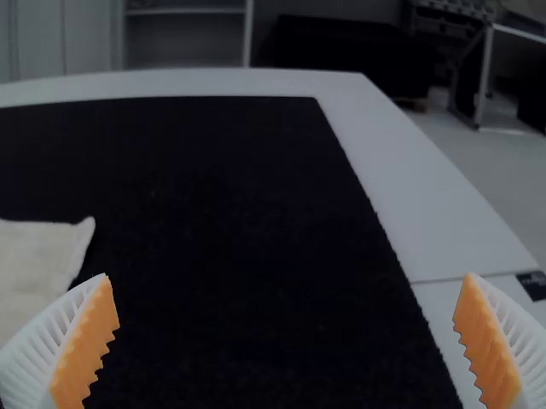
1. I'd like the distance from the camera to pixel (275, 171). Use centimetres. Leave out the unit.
58.5
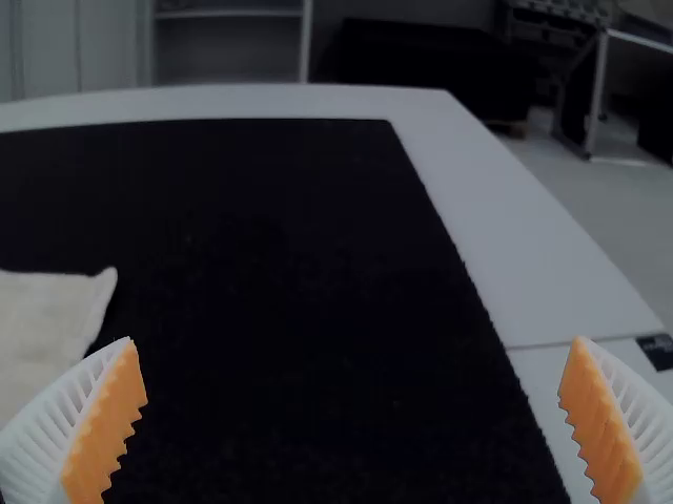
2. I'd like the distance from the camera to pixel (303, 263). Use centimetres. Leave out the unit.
49.7
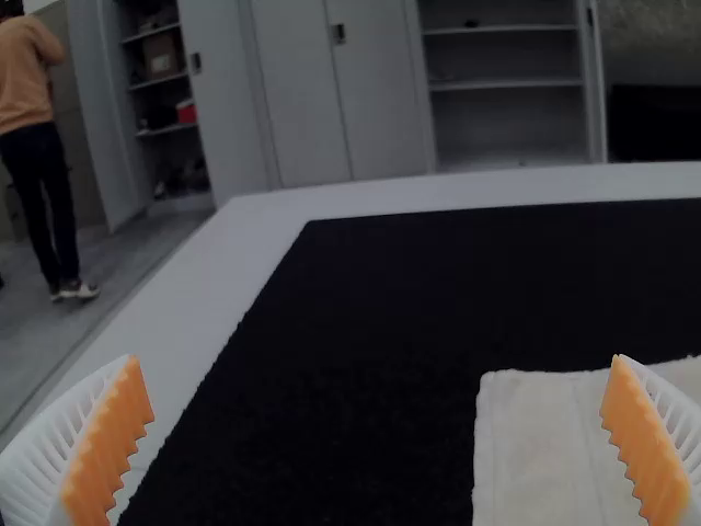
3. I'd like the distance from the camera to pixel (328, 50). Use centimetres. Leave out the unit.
335.4
